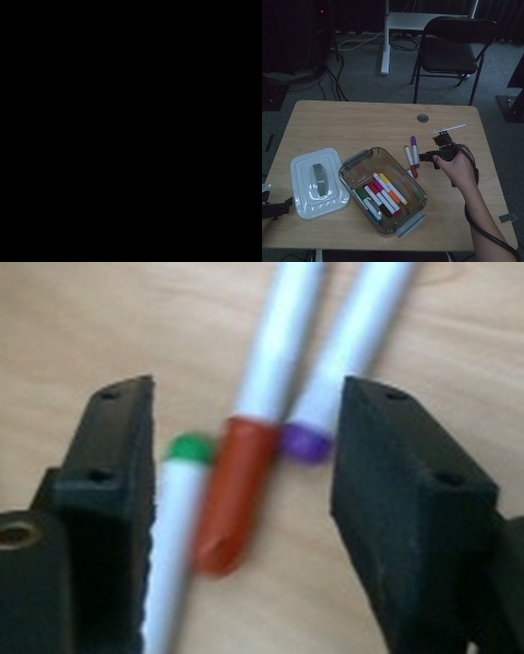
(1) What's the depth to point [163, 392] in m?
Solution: 0.219
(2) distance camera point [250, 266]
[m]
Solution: 0.223
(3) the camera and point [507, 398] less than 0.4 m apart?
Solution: yes
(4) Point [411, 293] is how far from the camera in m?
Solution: 0.210
